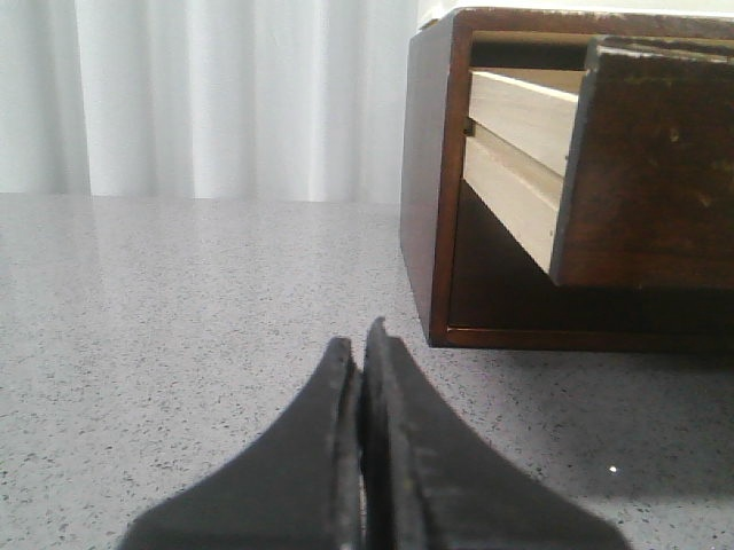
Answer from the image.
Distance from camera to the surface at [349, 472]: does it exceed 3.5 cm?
Yes

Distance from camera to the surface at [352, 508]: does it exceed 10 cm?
No

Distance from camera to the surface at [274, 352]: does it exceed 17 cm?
Yes

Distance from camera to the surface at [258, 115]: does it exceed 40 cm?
Yes

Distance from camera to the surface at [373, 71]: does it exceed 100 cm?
No

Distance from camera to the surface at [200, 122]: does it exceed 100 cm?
No

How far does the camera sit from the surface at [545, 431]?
29.3 cm

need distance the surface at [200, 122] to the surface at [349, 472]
75.7 cm

